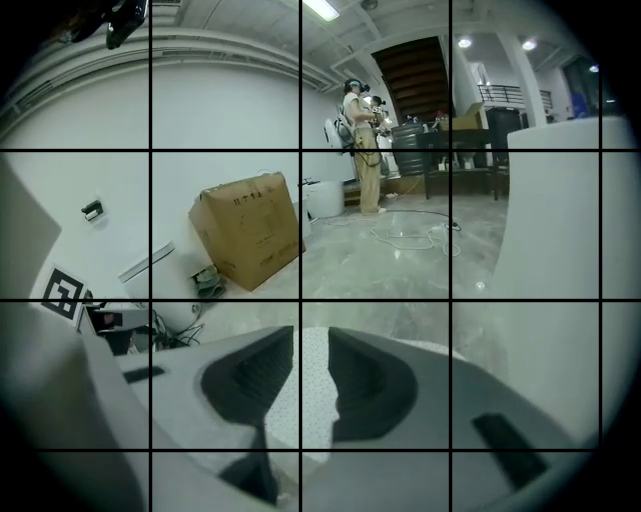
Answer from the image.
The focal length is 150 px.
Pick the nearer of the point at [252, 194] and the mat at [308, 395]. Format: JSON {"value": "mat at [308, 395]"}
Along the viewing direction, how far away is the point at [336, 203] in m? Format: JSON {"value_m": 1.984}
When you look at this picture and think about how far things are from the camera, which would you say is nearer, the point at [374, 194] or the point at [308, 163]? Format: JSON {"value": "point at [374, 194]"}
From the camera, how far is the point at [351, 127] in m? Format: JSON {"value_m": 1.242}
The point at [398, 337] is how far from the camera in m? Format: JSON {"value_m": 0.409}
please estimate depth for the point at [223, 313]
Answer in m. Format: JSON {"value_m": 0.776}
